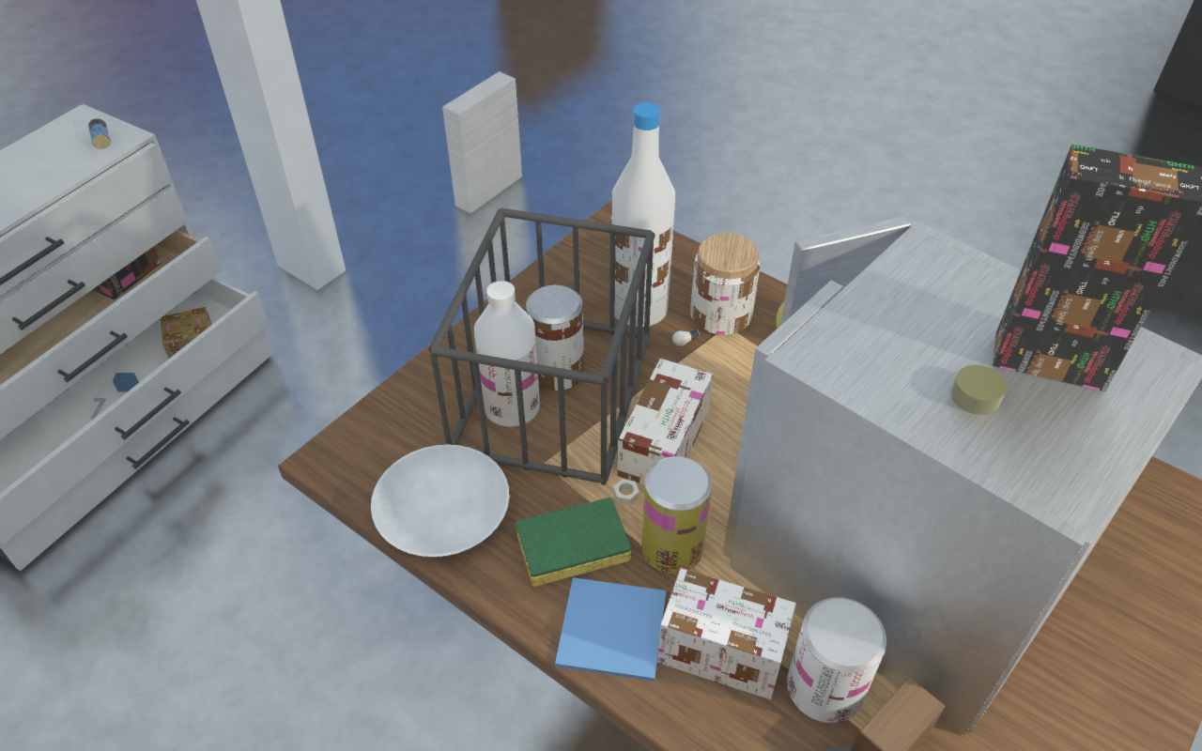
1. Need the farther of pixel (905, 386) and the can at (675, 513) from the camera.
the can at (675, 513)
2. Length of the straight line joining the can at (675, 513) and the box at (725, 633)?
12.2 cm
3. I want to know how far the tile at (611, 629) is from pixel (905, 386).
39.4 cm
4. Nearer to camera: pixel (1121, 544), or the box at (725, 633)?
the box at (725, 633)
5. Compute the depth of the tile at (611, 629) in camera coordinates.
101.4 cm
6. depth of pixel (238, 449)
216.4 cm
